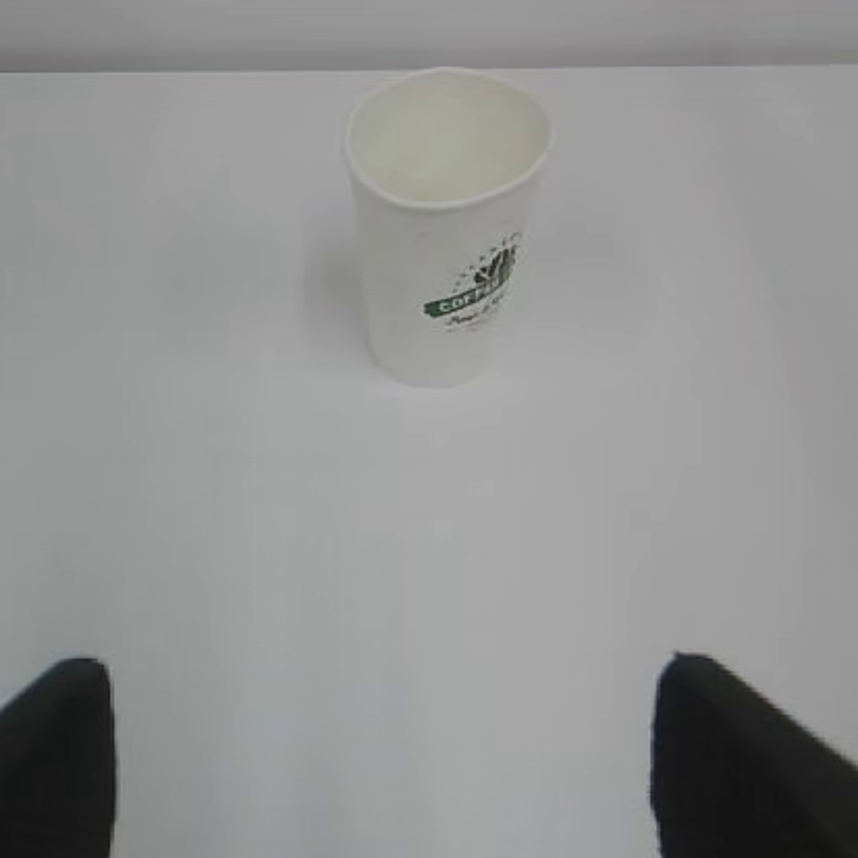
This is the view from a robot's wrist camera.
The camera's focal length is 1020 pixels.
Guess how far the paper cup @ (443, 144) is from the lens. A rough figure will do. 45 centimeters
